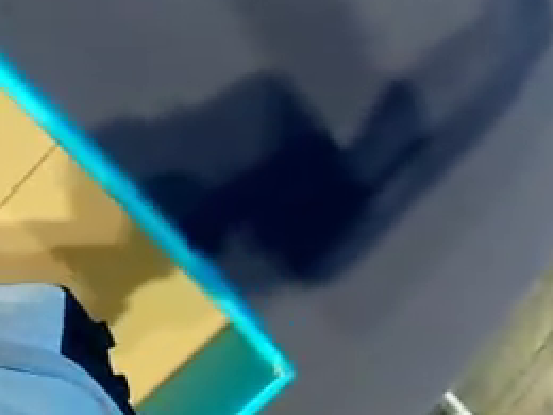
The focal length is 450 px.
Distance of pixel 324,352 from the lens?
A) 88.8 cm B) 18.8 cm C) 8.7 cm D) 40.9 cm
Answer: D
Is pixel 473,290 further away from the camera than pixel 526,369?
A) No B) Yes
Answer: A
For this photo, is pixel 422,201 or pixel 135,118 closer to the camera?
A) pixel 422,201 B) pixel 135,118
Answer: B
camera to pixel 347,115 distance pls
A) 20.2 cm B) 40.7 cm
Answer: B
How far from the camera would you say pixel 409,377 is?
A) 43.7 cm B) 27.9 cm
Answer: A
